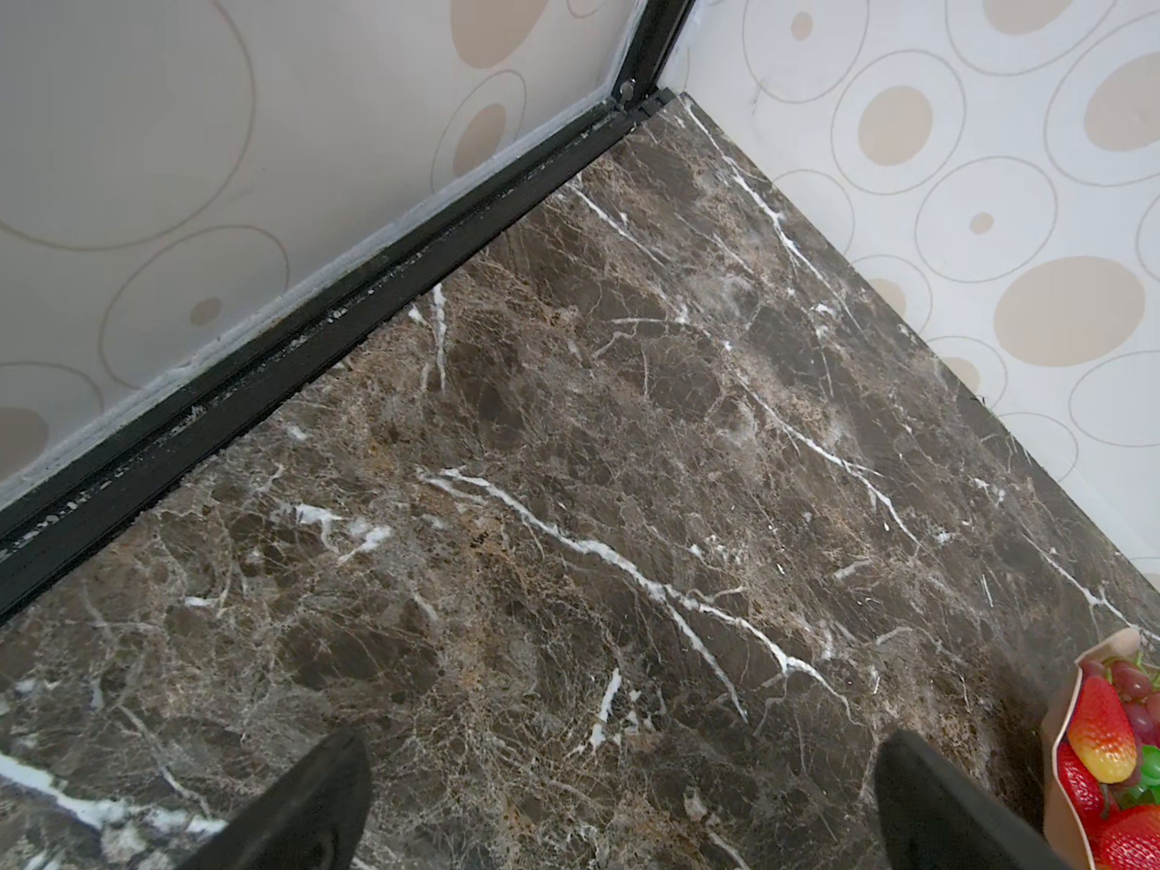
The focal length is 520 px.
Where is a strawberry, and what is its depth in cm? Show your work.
Position in the image: (1101, 733)
Edges: (1071, 743), (1128, 719)
Span in the image = √((1128 - 1071)² + (743 - 719)²) = 62 px
Actual span ≈ 3.8 cm
Depth = focal length × actual span / span in the image = 520 × 3.8 / 62 = 31.9 cm
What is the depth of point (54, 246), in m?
0.198
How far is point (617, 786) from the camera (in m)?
0.277
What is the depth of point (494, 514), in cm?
29.6
